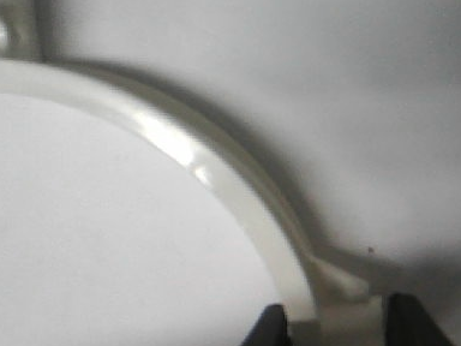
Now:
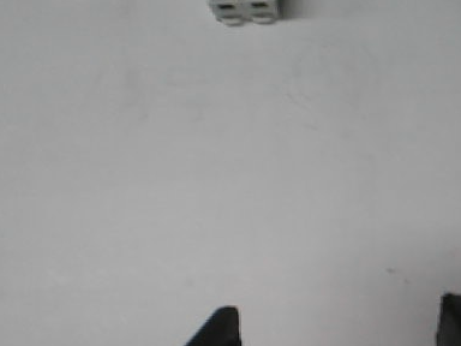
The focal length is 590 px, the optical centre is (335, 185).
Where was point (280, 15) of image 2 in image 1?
out of view
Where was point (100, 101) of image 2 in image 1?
out of view
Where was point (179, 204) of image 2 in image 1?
out of view
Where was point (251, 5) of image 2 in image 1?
out of view
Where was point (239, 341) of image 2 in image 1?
on the gripper
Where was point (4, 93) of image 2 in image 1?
out of view
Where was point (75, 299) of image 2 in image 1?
out of view
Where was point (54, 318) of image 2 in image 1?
out of view
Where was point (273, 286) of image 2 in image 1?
out of view
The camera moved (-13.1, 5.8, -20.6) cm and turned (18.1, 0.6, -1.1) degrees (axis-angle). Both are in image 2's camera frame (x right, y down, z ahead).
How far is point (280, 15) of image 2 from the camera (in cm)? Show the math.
Match in image 1: out of view, so can't triangulate
Depth by eye ≈ 33.7 cm
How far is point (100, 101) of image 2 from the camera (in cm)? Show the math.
Match in image 1: out of view, so can't triangulate
Depth by eye ≈ 32.8 cm
